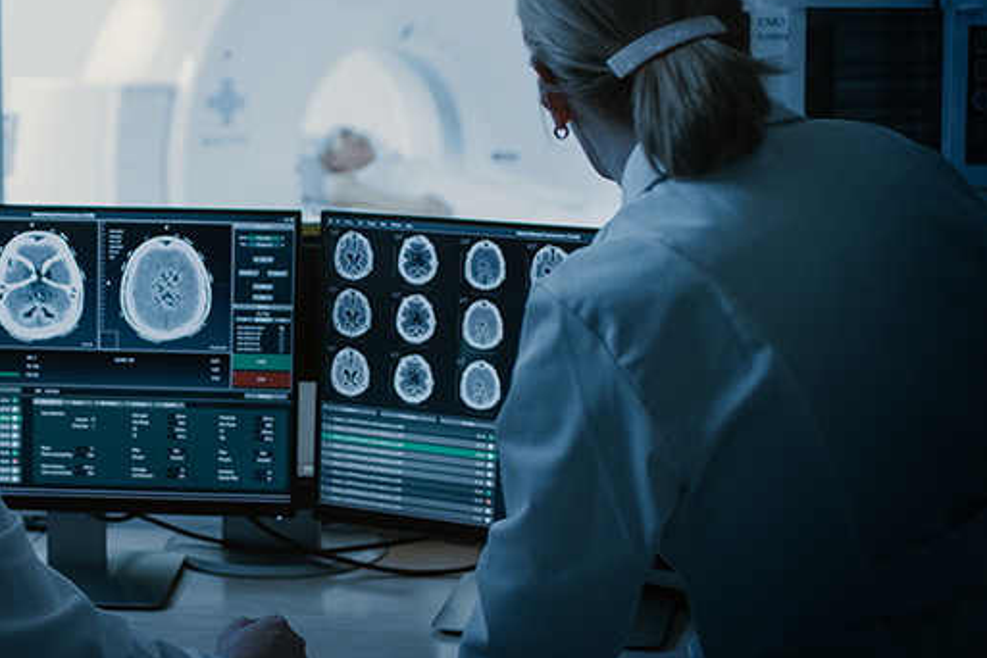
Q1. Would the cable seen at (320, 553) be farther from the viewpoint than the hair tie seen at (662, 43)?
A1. yes

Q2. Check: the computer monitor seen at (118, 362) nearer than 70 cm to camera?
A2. no

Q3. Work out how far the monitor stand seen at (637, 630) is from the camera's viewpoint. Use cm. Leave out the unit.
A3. 153.1

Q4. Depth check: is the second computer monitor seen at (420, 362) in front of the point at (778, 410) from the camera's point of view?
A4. no

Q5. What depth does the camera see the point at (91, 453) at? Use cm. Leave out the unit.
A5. 161.6

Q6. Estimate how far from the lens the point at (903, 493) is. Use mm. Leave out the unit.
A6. 1142

